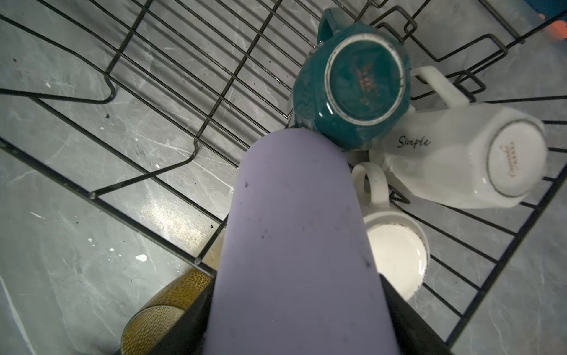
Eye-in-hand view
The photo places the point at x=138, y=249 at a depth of 0.25 m.
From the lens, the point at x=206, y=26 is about 0.23 m away.
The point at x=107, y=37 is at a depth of 0.22 m.
